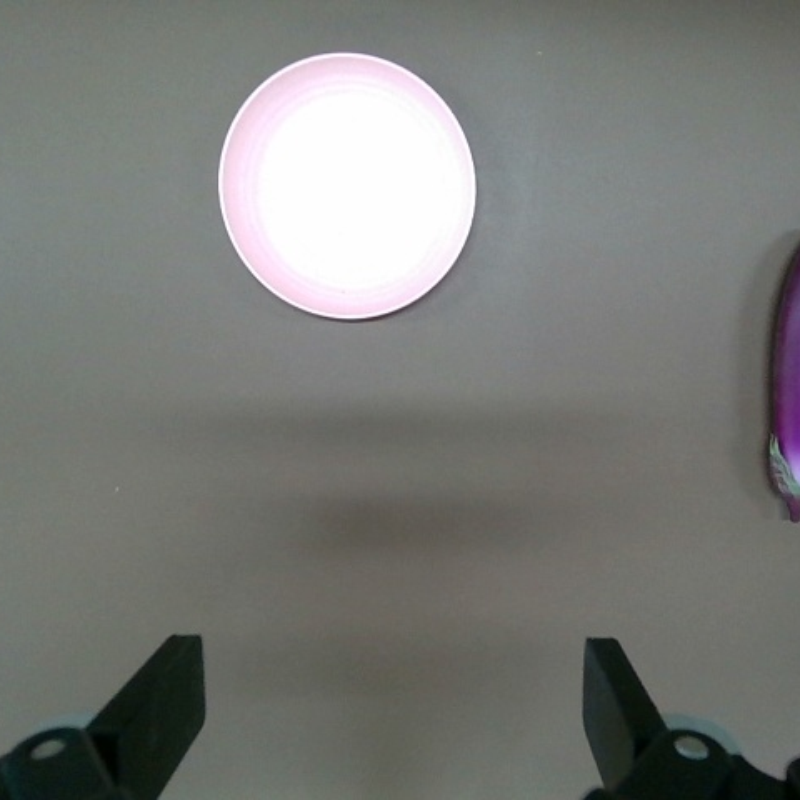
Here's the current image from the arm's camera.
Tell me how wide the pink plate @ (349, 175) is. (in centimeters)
19.7cm.

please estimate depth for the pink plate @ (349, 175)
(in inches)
20.0in.

